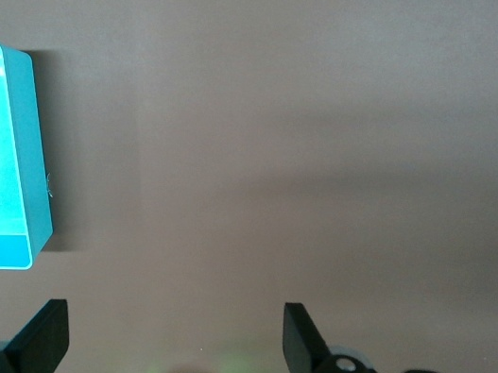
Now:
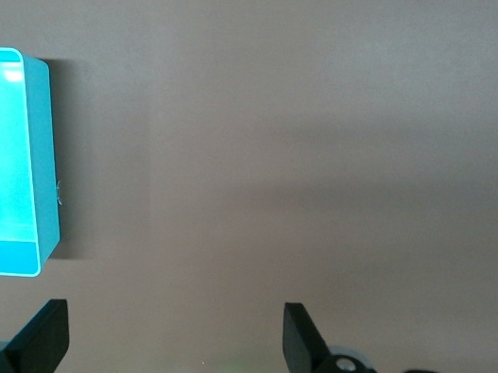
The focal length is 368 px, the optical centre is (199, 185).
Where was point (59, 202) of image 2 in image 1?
[49, 195]
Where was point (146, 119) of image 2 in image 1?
[133, 108]
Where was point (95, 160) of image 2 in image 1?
[84, 151]
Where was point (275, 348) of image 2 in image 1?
[272, 333]
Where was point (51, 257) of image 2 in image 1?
[44, 249]
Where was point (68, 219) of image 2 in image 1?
[60, 211]
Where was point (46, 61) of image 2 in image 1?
[29, 53]
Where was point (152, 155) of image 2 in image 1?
[140, 144]
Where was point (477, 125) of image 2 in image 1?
[469, 100]
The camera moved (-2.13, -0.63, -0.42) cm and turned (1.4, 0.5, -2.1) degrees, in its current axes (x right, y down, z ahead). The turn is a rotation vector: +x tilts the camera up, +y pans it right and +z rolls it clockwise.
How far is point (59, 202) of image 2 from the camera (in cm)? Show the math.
Match in image 1: (49, 195)
Lens distortion: small
Corrected for the turn = (49, 195) rotated by (-1.4, -0.5, 2.1) degrees = (45, 198)
Disparity in x = 45 - 59 = -14 px
Pixels from centre = 45 - 199 = -154 px
Depth = (focal length * move right - pixels from centre * move ahead) / disparity = (368 * (-2.13) - (-154) * (-0.42)) / (-14) = (-783.84 - 64.68) / (-14) = -848.52 / (-14) = 60.6 cm
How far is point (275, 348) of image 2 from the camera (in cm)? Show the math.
Match in image 1: (272, 333)
Lens distortion: small
Corrected for the turn = (272, 333) rotated by (-1.4, -0.5, 2.1) degrees = (264, 346)
Disparity in x = 264 - 275 = -11 px
Pixels from centre = 264 - 199 = 65 px
Depth = (focal length * move right - pixels from centre * move ahead) / disparity = (368 * (-2.13) - 65 * (-0.42)) / (-11) = (-783.84 - (-27.3)) / (-11) = -756.54 / (-11) = 68.8 cm
